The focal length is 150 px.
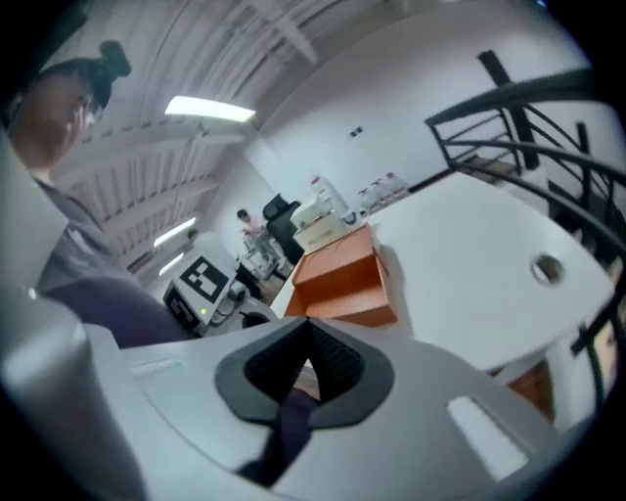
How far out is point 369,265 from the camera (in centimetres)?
39.3

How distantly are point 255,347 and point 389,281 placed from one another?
0.383 meters

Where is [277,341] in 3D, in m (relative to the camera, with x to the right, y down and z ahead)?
(-0.020, 0.052, 0.072)

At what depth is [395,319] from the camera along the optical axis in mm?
269

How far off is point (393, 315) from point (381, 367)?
0.900 ft

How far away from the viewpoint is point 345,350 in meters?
0.068

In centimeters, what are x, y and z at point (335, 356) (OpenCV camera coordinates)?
(1.4, 6.5, 7.5)

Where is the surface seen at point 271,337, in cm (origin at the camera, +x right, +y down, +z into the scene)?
(-2.4, 5.2, 7.6)

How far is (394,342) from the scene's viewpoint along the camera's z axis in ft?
0.218

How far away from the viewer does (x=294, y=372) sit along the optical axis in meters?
0.088

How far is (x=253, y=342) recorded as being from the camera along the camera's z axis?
0.068 metres

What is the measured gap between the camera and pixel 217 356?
0.166 feet

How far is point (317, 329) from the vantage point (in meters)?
0.093

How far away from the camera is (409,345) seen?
0.061 meters
